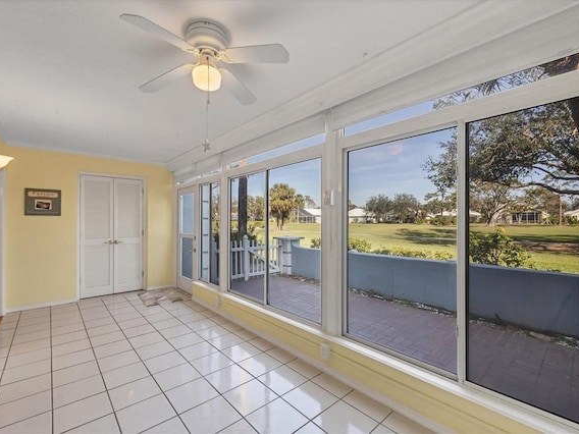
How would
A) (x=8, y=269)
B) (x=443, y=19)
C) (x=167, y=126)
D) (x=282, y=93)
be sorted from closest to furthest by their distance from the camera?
(x=443, y=19) < (x=282, y=93) < (x=167, y=126) < (x=8, y=269)

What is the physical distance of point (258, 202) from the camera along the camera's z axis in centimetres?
360

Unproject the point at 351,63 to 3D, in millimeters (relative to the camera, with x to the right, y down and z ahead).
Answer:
(472, -1175, 2041)

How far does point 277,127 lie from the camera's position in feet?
9.84

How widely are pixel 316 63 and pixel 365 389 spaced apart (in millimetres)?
2611

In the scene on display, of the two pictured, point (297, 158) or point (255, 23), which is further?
point (297, 158)

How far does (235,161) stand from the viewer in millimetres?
3816

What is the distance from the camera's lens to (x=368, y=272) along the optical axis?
238 centimetres

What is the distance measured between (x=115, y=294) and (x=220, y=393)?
393 centimetres

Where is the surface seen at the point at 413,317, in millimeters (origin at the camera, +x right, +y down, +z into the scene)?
(997, 808, 2147)

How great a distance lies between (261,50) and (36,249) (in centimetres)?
500

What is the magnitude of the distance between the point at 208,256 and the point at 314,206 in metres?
2.63

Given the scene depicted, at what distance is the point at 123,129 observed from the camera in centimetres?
355

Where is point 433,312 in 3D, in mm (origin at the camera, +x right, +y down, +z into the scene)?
(1089, 719, 2014)

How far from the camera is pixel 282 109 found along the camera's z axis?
282 centimetres

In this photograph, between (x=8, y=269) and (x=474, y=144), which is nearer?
(x=474, y=144)

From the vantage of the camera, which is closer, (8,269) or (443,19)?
(443,19)

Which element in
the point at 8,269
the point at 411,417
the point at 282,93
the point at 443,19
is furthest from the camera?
the point at 8,269

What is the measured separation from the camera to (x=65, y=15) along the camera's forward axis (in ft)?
5.12

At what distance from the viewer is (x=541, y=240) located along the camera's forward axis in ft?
5.17

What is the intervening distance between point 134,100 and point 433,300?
129 inches

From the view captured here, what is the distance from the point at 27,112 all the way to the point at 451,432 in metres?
4.89

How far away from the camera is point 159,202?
5551mm
